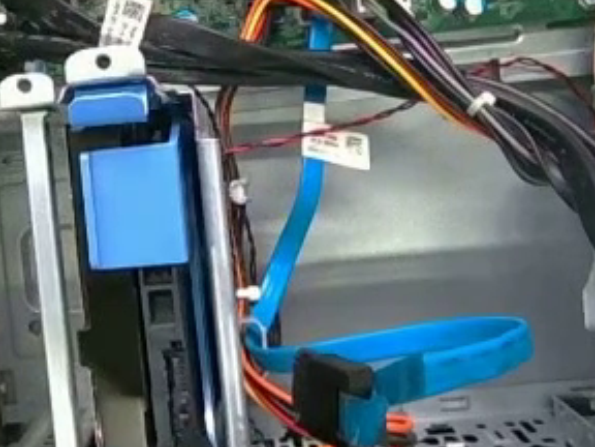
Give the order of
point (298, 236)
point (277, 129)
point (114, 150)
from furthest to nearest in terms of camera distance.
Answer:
point (277, 129) > point (298, 236) > point (114, 150)

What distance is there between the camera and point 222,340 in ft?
0.63

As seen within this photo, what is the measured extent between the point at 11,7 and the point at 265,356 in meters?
0.14

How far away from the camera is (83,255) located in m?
0.18

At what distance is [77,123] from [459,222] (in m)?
0.21

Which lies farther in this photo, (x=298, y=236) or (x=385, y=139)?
(x=385, y=139)

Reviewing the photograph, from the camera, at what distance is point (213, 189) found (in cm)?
18.8

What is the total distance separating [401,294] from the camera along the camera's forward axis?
1.133 feet

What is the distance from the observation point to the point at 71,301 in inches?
7.23

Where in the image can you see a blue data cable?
(403, 361)

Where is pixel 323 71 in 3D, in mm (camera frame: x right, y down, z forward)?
(8, -48, 261)

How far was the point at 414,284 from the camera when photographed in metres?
0.34

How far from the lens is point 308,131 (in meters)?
0.27

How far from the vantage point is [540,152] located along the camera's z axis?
26.3cm

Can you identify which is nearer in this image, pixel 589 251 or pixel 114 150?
pixel 114 150

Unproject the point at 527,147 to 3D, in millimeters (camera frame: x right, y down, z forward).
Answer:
(69, -23, 264)

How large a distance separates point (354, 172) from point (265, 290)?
0.09 meters

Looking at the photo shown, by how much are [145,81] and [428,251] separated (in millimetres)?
194
